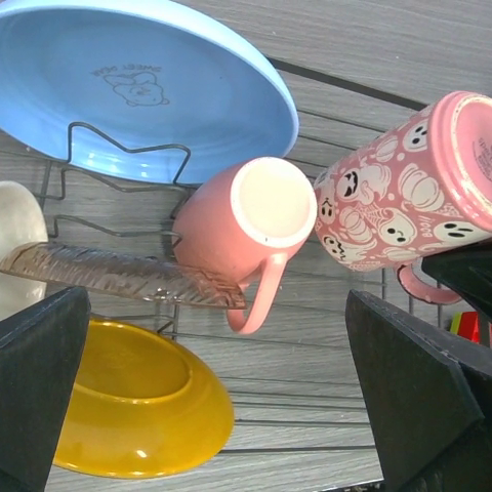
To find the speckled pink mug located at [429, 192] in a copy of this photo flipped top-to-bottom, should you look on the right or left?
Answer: right
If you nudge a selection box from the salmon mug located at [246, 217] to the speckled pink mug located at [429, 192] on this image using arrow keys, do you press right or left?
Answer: right
